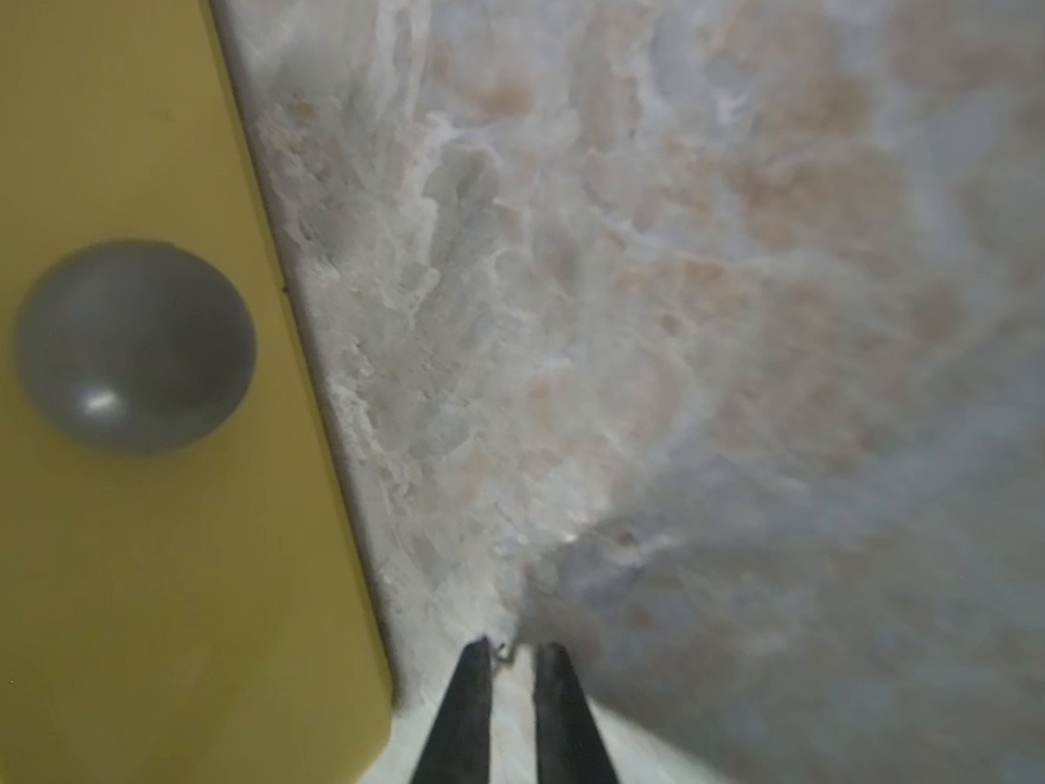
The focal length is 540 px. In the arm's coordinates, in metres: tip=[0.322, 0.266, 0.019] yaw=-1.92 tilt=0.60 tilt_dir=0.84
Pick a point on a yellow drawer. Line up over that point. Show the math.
Yellow drawer: pixel (41, 138)
Spot straight below the gripper: (544, 655)
Offset right in the picture ≈ -0.067 m
Offset up in the picture ≈ 0.084 m
Picture right, in the arm's axes = (cos(yaw), sin(yaw)) = (cos(-1.92), sin(-1.92)) = (-0.342, -0.940)
Picture up, in the arm's axes = (-sin(yaw), cos(yaw)) = (0.940, -0.342)
Move = offset right × picture right + offset up × picture up = -0.067 × (-0.342, -0.940) + 0.084 × (0.940, -0.342) = (0.102, 0.034) m
Target = tip + move = (0.322, 0.266) + (0.102, 0.034) = (0.424, 0.300) m
Distance to move = √(0.102² + 0.034²) = 0.108 m
Already lined up (within 0.02 m)? 0.108 ≥ 0.02, so no
